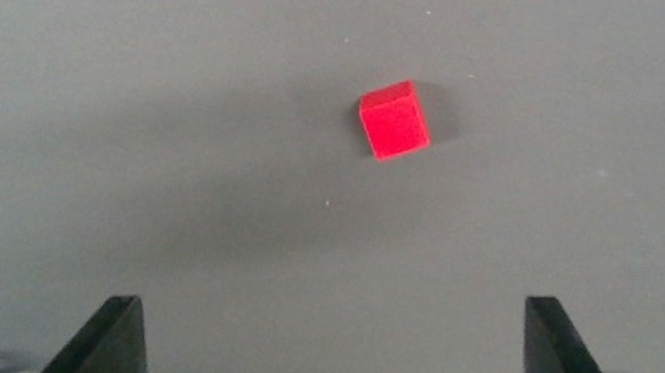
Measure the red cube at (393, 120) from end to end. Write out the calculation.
Physical span: about 4.4 cm
Opposite edges: (383, 88), (404, 153)
Span in pixels = sqrt((404 - 383)^2 + (153 - 88)^2) = 68 px
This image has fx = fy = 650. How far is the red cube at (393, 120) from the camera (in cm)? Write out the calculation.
Depth = focal length * physical span / span in pixels = 650 * 4.4 / 68 = 42.1 cm
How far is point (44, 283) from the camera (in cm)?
47.9
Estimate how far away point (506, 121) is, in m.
0.432
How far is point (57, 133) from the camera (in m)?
0.448
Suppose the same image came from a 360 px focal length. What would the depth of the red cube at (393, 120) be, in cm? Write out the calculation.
Depth = focal length * physical span / span in pixels = 360 * 4.4 / 68 = 23.3 cm
